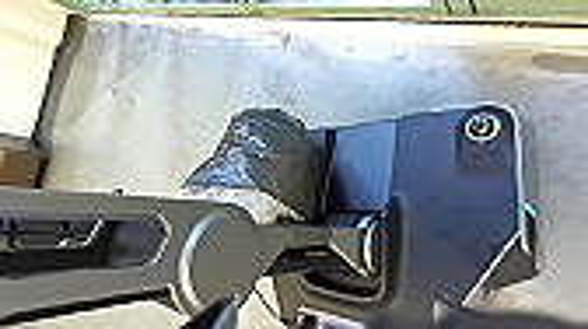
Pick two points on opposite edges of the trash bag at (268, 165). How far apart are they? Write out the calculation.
Actual size ≈ 22.2 cm
Opposite edges: (218, 148), (317, 182)
Apparent size = √((317 − 218)² + (182 − 148)²) = 105 px
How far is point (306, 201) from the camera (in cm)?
64.1
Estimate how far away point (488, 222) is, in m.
0.55
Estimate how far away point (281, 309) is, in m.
0.75
